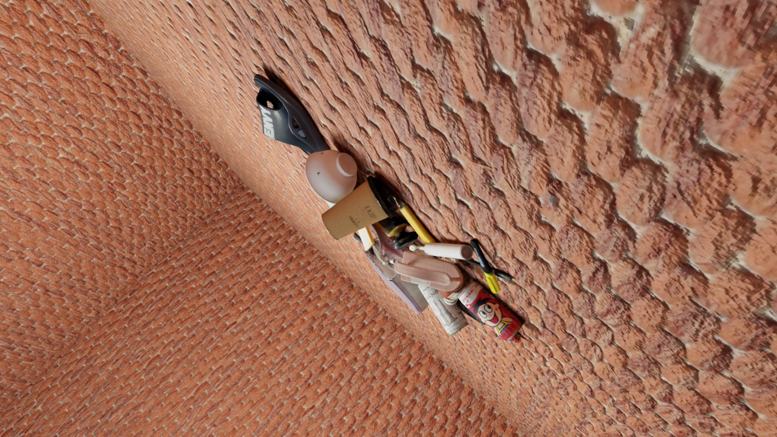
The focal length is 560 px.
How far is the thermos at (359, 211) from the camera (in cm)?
109.2
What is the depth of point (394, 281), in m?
1.41
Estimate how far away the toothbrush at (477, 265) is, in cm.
102.0
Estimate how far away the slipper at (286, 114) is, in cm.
116.2
